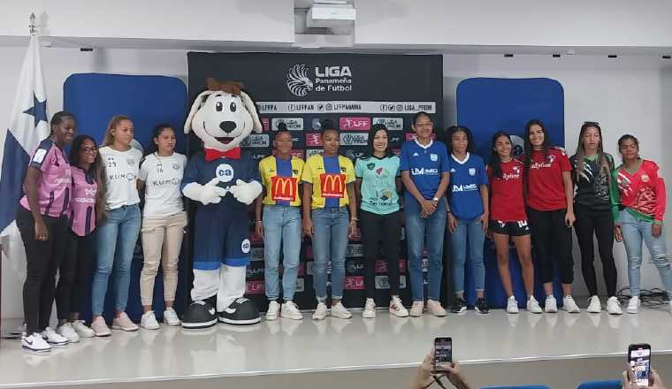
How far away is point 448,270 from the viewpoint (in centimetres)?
497

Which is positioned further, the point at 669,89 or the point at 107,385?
the point at 669,89

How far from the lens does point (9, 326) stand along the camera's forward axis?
14.8 feet

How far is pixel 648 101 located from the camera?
560 centimetres

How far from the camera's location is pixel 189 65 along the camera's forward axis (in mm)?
4820

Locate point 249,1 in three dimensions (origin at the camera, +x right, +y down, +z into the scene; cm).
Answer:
(-65, -145, 477)

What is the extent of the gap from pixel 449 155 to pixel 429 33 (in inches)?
39.2

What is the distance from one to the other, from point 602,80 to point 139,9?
12.7 feet

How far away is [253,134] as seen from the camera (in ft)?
16.0

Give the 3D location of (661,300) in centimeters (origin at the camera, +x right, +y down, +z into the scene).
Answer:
(263, 85, 514)

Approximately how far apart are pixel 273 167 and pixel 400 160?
92 centimetres

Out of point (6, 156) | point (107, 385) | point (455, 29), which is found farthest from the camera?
point (455, 29)

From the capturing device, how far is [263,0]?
4.78 metres

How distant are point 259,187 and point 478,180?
5.26ft

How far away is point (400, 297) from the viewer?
196 inches

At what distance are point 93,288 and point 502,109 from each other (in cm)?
333

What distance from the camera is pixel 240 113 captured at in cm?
440

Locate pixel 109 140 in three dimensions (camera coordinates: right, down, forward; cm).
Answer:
(-153, -37, 429)

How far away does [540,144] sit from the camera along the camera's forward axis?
15.6 ft

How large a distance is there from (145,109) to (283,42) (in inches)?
45.1

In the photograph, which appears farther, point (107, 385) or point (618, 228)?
point (618, 228)

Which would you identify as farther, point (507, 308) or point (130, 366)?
point (507, 308)

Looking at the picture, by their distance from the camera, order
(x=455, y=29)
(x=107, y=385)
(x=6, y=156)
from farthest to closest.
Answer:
1. (x=455, y=29)
2. (x=6, y=156)
3. (x=107, y=385)
